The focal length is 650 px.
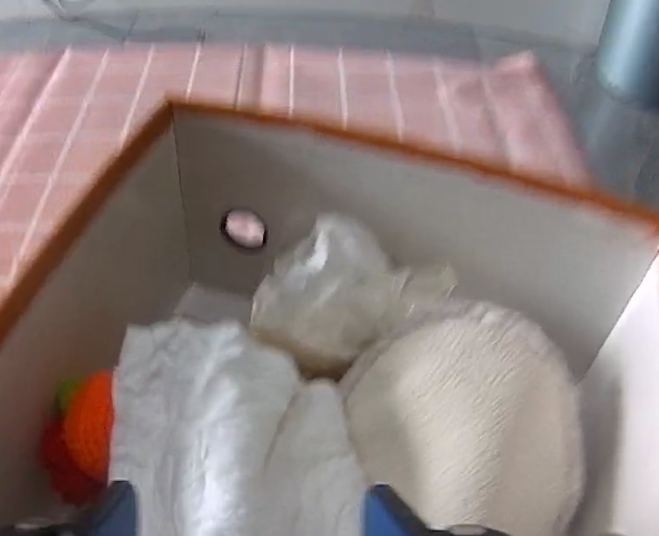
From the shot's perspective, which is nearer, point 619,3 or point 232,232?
point 232,232

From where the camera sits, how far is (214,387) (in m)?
0.194

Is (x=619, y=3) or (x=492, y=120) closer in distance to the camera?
(x=492, y=120)

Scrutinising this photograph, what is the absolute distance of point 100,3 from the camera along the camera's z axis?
1447 mm

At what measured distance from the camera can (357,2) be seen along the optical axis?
4.804 feet

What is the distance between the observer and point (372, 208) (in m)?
0.275

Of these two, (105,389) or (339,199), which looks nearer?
(105,389)

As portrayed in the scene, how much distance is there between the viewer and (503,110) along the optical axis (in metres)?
0.487

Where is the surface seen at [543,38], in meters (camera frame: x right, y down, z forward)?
(0.538, -0.576, 1.503)

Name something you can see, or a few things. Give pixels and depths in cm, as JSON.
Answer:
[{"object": "cream cushion", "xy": [474, 419], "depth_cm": 21.3}]

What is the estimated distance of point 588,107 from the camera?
1308 millimetres

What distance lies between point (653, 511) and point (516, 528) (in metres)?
0.049

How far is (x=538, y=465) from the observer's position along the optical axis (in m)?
0.216

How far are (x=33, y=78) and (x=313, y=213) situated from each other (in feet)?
1.110

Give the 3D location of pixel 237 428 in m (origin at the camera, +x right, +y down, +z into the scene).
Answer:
(-0.027, 0.046, 0.186)

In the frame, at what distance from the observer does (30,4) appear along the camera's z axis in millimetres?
1431

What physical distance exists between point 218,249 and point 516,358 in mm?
158

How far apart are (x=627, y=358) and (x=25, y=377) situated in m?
0.235
